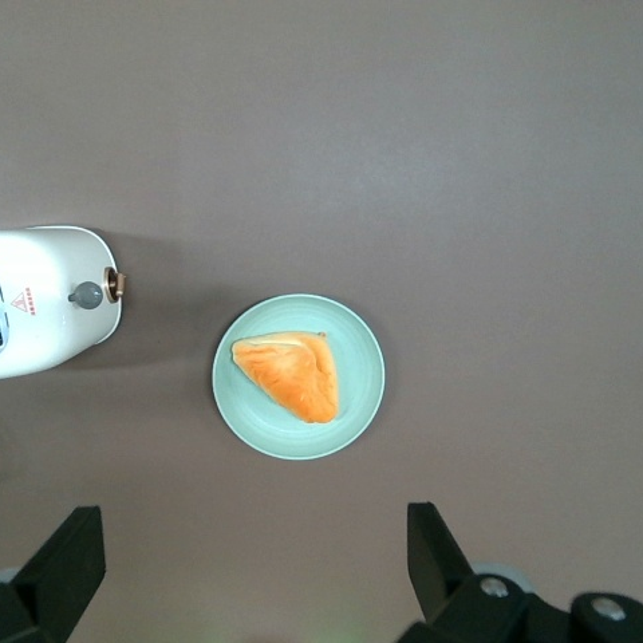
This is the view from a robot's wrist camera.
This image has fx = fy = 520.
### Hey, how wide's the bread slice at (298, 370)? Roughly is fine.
It measures about 10 centimetres.

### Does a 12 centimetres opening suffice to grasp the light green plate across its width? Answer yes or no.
no

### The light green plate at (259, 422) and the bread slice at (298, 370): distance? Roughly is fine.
Around 9 centimetres, point to point.

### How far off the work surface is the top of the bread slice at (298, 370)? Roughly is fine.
It reaches 4 centimetres.

